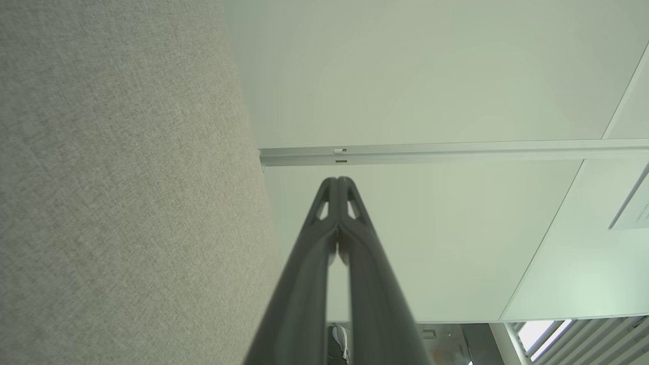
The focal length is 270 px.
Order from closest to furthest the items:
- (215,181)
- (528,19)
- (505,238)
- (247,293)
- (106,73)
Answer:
(106,73) → (215,181) → (247,293) → (528,19) → (505,238)

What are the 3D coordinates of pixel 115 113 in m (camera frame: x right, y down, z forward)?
(-0.128, -0.042, 0.158)

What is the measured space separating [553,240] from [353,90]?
80.0 centimetres

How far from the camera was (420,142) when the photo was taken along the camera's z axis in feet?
2.107

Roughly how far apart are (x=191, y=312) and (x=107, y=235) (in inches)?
4.52

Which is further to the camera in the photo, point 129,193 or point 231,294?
point 231,294

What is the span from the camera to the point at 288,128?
653 mm

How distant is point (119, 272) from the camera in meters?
0.161

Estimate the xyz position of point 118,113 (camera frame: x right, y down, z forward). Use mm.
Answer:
(-127, -42, 160)

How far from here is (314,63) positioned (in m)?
0.551

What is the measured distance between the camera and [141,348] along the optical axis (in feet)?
0.581

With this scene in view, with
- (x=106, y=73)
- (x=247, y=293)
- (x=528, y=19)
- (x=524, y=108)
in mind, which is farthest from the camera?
(x=524, y=108)

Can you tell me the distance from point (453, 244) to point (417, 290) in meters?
0.266

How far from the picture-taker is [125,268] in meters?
0.166

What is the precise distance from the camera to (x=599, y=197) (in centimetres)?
69.4

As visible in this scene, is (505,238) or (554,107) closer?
(554,107)

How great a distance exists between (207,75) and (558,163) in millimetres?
809

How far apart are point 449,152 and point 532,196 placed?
0.937 feet

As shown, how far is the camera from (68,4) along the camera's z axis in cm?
12.7

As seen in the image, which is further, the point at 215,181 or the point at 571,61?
the point at 571,61

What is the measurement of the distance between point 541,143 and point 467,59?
0.954 feet

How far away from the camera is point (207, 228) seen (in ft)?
0.848

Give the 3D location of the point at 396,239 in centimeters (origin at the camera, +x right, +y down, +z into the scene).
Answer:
(22.8, 18.1, 83.8)
